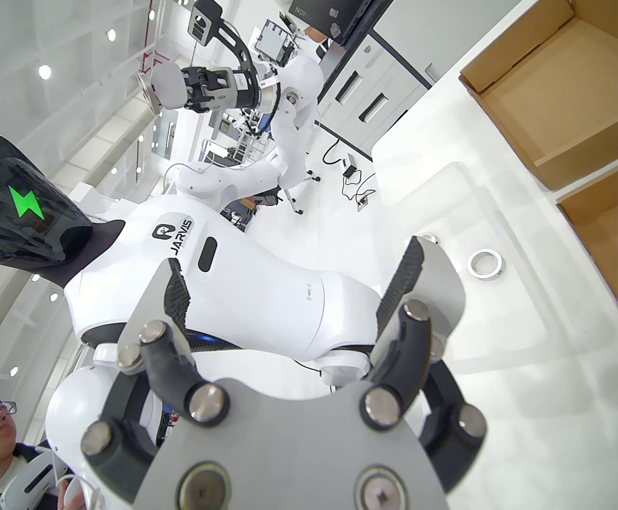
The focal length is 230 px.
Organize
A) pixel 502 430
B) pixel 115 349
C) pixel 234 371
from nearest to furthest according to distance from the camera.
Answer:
pixel 502 430
pixel 115 349
pixel 234 371

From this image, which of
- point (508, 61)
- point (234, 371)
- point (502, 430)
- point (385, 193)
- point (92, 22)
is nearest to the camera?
point (502, 430)

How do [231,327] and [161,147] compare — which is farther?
[161,147]

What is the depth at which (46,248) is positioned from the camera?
361mm

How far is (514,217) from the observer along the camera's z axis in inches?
13.39

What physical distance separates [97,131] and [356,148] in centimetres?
579.3

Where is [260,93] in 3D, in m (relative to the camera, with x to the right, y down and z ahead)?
(-0.059, -0.258, 0.378)

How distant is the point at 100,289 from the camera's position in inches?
13.80

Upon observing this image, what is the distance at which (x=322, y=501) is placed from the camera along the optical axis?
0.043 metres

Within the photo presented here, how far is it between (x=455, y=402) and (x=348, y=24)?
1132mm

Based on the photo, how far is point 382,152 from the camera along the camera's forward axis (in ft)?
2.357

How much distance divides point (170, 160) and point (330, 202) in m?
5.000

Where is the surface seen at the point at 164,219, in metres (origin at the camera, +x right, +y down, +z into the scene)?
(-0.220, -0.049, 0.388)

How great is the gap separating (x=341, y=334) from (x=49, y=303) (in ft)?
19.505

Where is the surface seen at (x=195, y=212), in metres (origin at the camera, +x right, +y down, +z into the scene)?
(-0.180, -0.063, 0.414)

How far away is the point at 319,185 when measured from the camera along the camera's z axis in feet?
8.962

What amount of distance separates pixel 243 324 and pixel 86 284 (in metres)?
0.256

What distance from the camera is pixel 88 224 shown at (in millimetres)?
408

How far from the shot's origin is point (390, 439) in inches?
1.99

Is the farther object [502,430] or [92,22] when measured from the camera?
[92,22]

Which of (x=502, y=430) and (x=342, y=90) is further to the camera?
(x=342, y=90)

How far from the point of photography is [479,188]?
0.406 metres

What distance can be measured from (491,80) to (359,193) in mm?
1494
